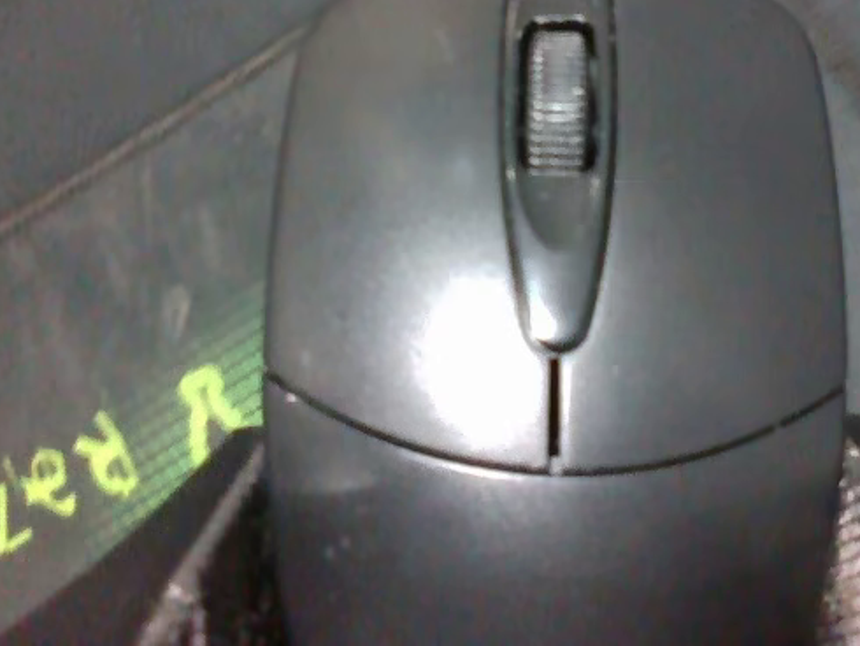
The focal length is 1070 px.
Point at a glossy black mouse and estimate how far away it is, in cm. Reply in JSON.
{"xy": [553, 399], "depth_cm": 8.3}
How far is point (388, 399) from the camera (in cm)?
8.4
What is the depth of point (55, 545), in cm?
24.6
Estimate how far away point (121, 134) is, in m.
0.248
